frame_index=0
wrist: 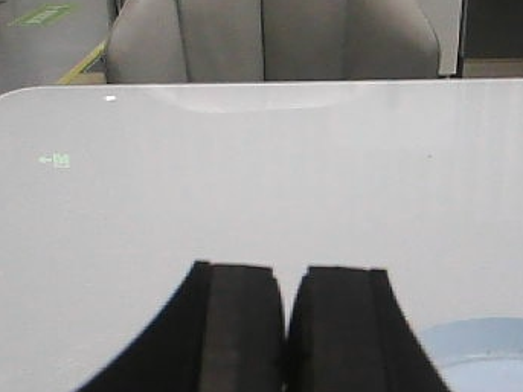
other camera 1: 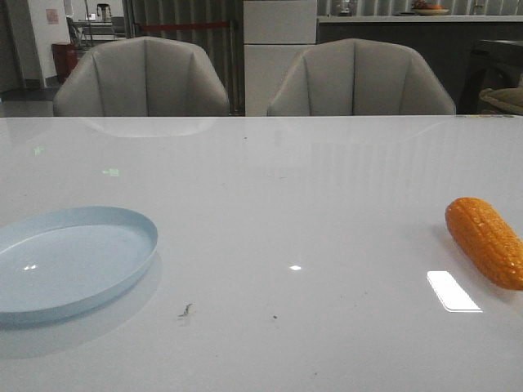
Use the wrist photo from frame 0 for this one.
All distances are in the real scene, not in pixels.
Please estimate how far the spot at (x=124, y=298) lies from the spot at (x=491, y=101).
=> 51.7 cm
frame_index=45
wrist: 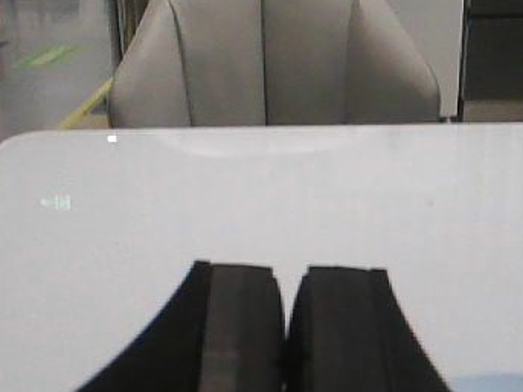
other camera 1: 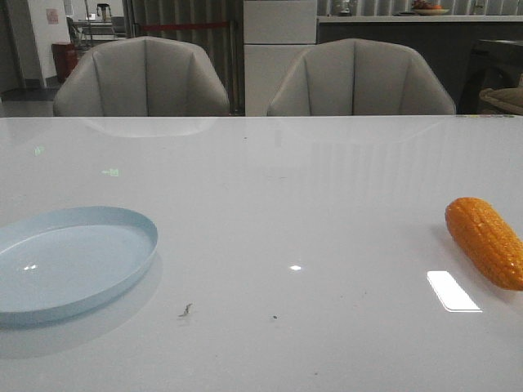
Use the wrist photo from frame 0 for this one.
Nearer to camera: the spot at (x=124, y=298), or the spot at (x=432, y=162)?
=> the spot at (x=124, y=298)
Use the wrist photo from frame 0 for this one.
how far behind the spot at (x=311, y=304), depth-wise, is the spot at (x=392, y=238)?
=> 44.4 cm
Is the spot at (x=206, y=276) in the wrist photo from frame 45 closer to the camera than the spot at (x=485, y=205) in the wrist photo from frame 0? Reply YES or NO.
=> YES
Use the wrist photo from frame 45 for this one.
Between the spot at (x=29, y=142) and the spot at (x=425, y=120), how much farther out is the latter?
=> 19.1 cm
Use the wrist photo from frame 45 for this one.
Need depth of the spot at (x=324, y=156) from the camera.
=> 83.5 cm
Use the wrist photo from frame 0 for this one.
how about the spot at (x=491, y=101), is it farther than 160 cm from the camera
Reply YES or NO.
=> NO
